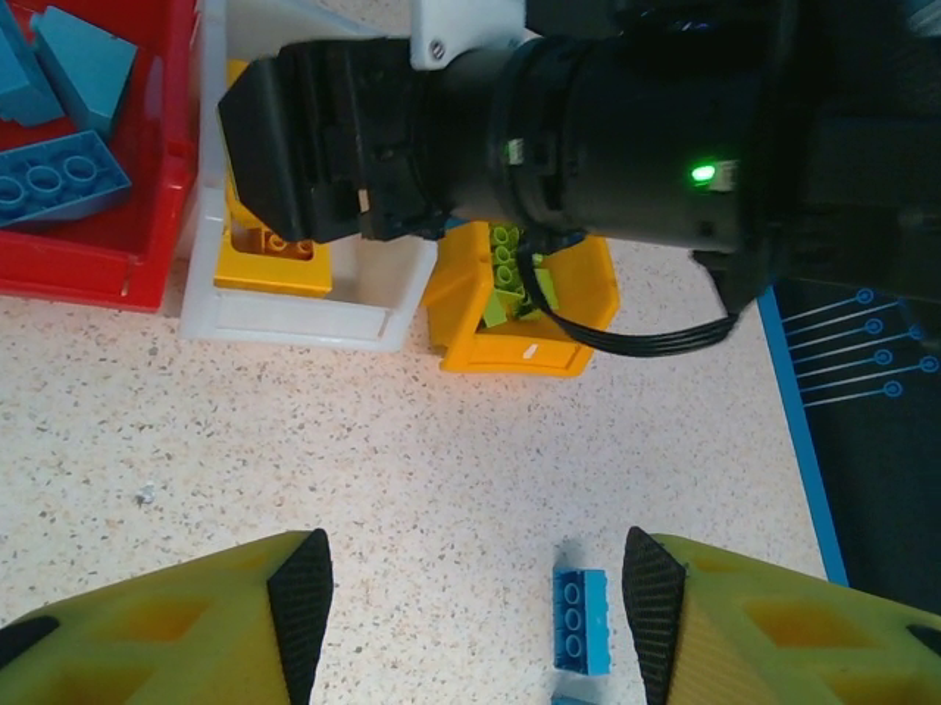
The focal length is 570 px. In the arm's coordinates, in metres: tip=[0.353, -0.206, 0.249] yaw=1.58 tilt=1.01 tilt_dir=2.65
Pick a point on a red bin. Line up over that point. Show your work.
Red bin: pixel (88, 270)
Going straight down, the gripper lands at: (181, 565)
Gap right in the picture ~ -0.066 m
Gap up in the picture ~ 0.120 m
Picture right, in the arm's axes = (cos(yaw), sin(yaw)) = (cos(1.58), sin(1.58)) = (-0.009, 1.000)
Picture up, in the arm's axes = (-sin(yaw), cos(yaw)) = (-1.000, -0.009)
Move = gap right * picture right + gap up * picture up = -0.066 * (-0.009, 1.000) + 0.120 * (-1.000, -0.009) = (-0.119, -0.067) m
New position = tip + move = (0.353, -0.206) + (-0.119, -0.067) = (0.234, -0.273) m
Distance to move = sqrt((-0.119)**2 + (-0.067)**2) = 0.137 m
Already lined up (within 0.02 m)? 0.137 >= 0.02, so no
